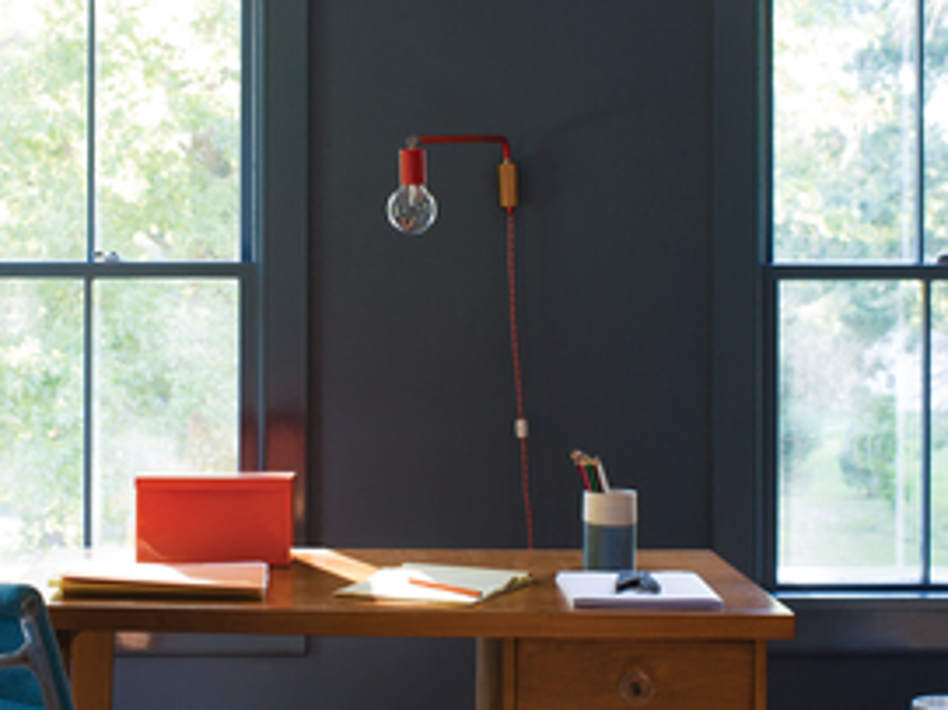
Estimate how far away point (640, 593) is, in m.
2.21
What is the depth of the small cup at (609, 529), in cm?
247.9
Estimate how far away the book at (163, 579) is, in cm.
220.9
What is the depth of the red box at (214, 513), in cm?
257.2
